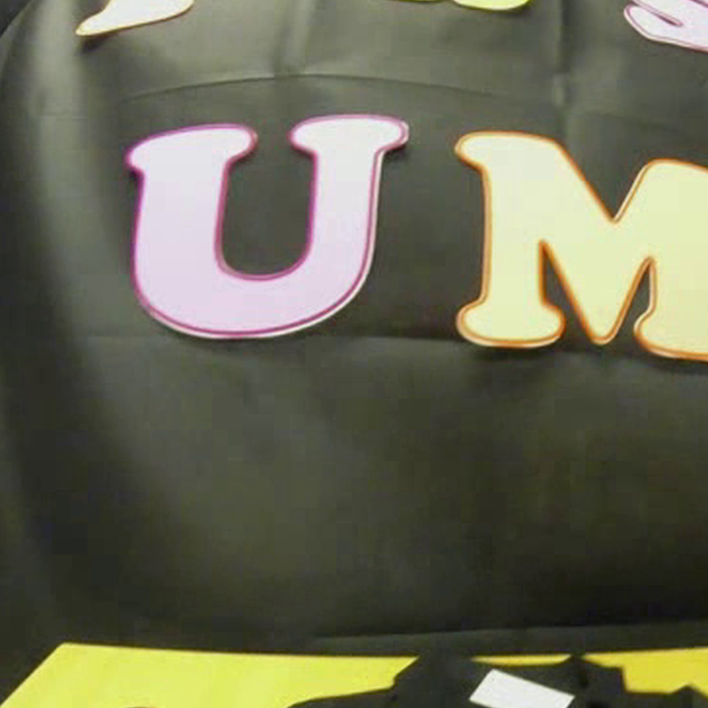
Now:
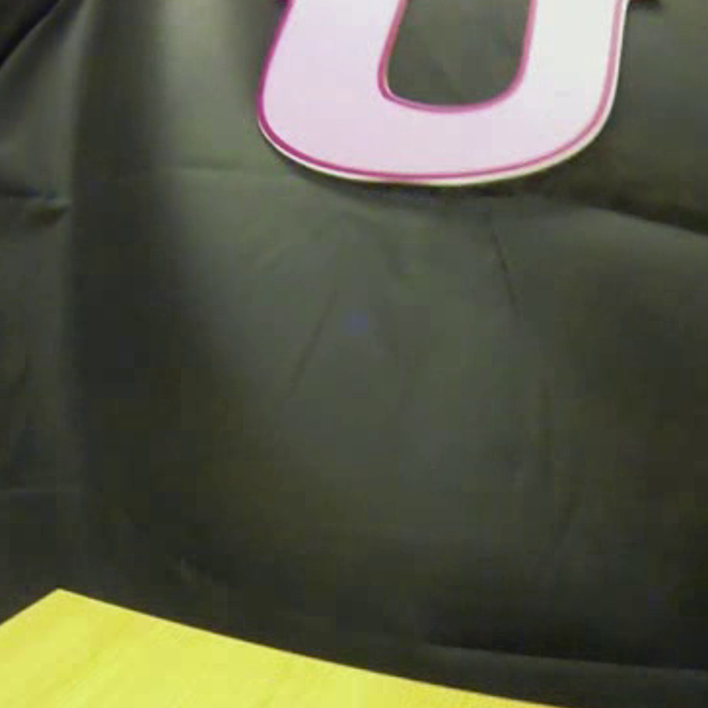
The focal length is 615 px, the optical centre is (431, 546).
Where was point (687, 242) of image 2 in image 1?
[432, 347]
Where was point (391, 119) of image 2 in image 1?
[228, 288]
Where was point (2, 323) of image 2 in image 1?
out of view
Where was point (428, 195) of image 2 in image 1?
[260, 343]
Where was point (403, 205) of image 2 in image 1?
[245, 351]
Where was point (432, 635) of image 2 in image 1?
[315, 631]
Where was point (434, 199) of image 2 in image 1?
[264, 345]
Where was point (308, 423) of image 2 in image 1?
[208, 507]
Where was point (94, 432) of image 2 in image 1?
[54, 531]
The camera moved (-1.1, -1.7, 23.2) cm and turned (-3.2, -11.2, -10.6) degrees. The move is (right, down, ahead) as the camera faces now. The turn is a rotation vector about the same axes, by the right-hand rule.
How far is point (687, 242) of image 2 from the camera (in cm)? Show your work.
Match in image 1: (432, 347)
Lens distortion: too large to triangulate
Depth ≈ 31.9 cm
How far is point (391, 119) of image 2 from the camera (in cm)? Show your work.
Match in image 1: (228, 288)
Lens distortion: too large to triangulate
Depth ≈ 32.7 cm
